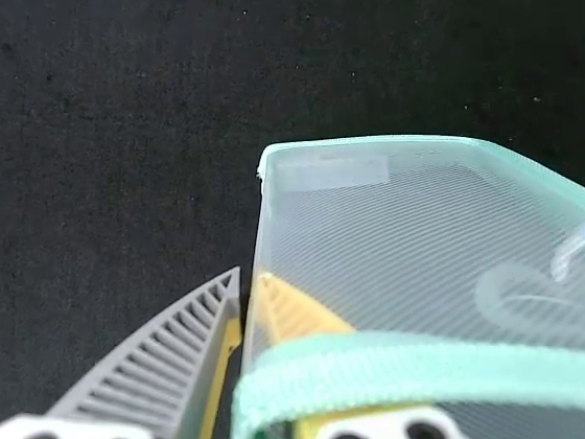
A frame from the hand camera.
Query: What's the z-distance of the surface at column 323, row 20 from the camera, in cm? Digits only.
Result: 24.2
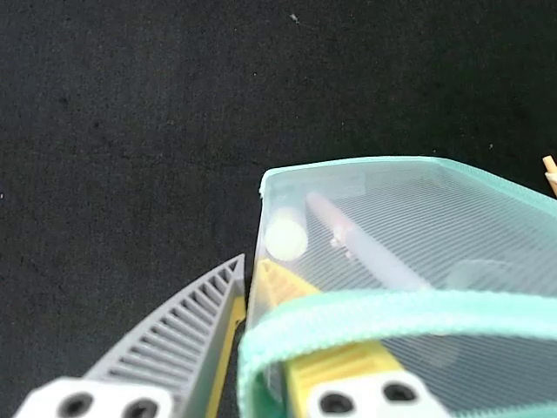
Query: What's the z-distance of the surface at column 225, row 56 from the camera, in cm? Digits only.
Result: 24.5
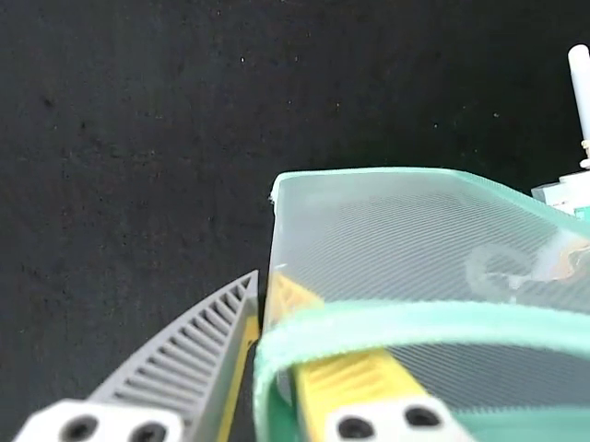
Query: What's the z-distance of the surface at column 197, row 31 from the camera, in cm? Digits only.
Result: 27.7
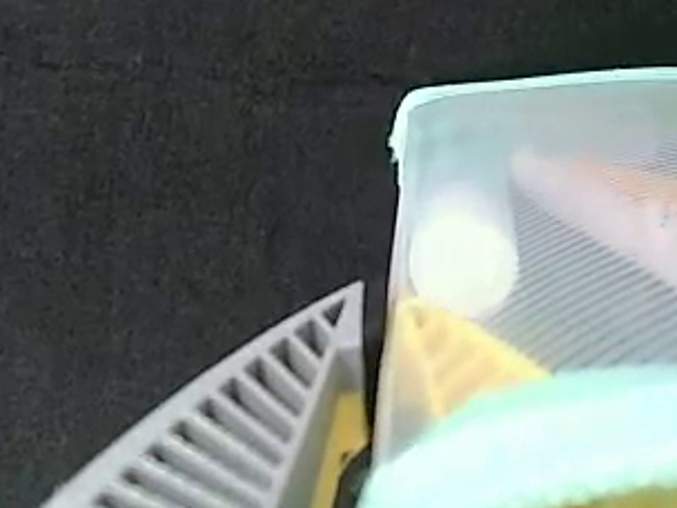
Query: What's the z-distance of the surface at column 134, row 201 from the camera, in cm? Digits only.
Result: 25.5
